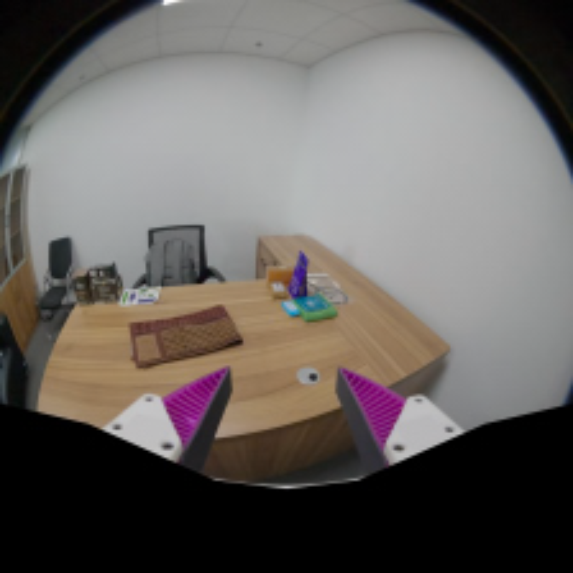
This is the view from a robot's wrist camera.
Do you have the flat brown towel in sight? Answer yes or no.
yes
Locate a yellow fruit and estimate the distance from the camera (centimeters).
not in this picture
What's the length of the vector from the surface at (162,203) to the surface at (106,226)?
61.2 cm
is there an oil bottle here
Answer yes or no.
no
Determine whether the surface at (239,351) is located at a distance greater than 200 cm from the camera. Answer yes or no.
no
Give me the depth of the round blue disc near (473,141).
not found
